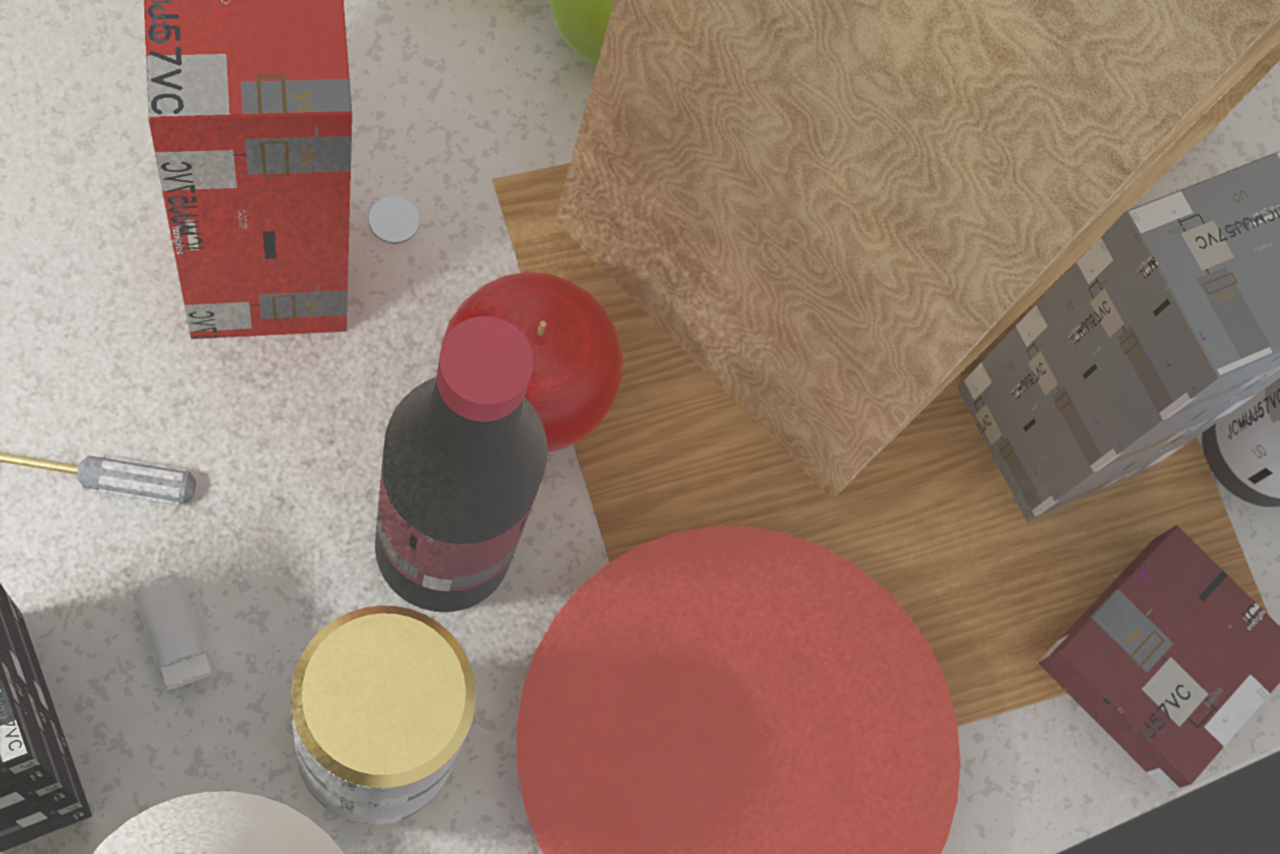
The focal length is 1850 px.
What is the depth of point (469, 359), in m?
0.588
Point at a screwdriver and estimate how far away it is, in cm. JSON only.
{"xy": [121, 477], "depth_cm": 77.7}
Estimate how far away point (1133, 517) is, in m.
0.860
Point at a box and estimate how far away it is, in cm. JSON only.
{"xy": [1138, 342], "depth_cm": 70.7}
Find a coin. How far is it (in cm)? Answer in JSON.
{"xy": [394, 219], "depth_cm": 84.8}
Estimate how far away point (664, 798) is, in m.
0.780
